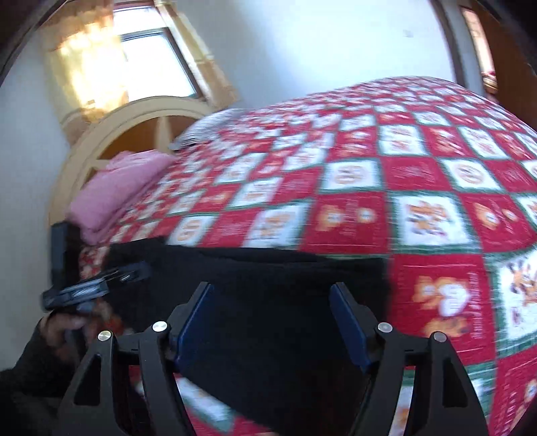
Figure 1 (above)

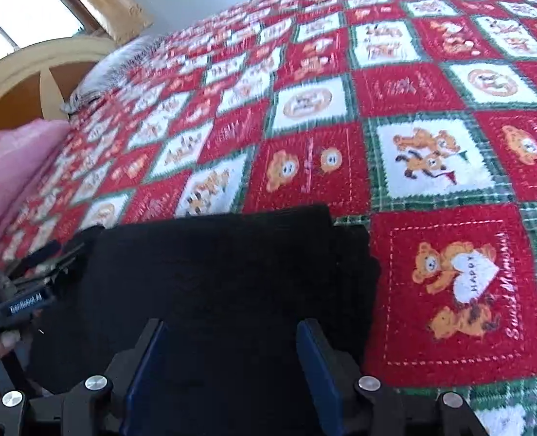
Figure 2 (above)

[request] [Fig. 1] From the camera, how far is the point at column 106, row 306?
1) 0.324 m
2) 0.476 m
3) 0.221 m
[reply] 1) 0.324 m
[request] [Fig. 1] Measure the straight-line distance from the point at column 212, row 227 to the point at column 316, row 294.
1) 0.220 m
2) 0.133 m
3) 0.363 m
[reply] 1) 0.220 m
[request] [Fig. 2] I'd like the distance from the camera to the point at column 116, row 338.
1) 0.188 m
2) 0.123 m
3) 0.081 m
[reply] 1) 0.188 m
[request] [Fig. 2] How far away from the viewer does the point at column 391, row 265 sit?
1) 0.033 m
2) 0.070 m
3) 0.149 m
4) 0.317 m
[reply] 3) 0.149 m
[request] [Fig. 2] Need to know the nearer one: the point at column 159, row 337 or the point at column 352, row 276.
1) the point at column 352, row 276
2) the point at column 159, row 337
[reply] 2) the point at column 159, row 337
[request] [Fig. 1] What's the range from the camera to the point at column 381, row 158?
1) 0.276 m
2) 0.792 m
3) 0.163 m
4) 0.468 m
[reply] 1) 0.276 m
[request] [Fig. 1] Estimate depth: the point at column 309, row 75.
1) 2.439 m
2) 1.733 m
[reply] 2) 1.733 m
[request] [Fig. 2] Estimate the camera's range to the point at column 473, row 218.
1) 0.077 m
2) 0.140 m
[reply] 2) 0.140 m
